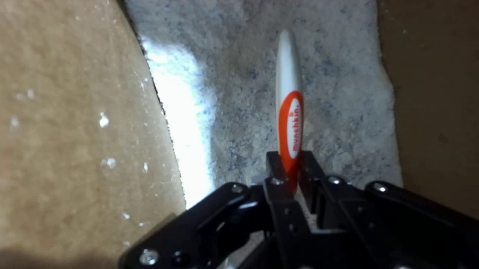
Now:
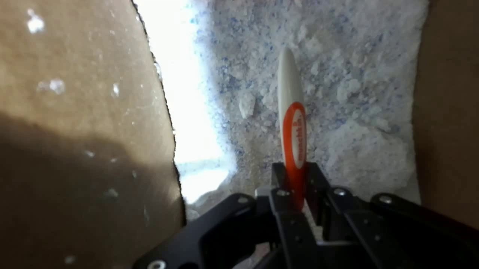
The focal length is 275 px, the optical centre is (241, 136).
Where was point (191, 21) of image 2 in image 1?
[204, 113]
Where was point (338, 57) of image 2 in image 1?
[328, 135]
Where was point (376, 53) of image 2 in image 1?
[360, 130]
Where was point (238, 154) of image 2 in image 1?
hidden
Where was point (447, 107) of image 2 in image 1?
[430, 171]
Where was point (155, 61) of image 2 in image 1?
[173, 145]
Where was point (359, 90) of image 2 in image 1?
[351, 162]
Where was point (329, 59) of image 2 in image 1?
[321, 137]
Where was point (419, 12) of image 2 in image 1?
[387, 97]
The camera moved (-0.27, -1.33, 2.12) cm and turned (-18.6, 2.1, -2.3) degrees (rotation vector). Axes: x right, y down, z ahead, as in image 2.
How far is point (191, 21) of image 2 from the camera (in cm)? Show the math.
Same point in image 1: (204, 113)
Lens distortion: small
Without the rotation = (204, 113) rotated by (18.6, -2.1, 2.3) degrees = (193, 15)
Parallax in y = 15 - 21 = -6 px, too small to triangulate
Depth ≈ 16.4 cm
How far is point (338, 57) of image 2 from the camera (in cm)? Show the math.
Same point in image 1: (328, 135)
Lens distortion: small
Without the rotation = (328, 135) rotated by (18.6, -2.1, 2.3) degrees = (323, 46)
Parallax in x = 323 - 338 = -15 px
Pixels from centre = 323 - 241 = 82 px
Depth = (focal length × move right - pixels from centre × move ahead) / parallax = (275 × (-0.27) - 82 × 2.12) / (-15) = (-74.25 - 173.84) / (-15) = -248.09 / (-15) = 16.5 cm
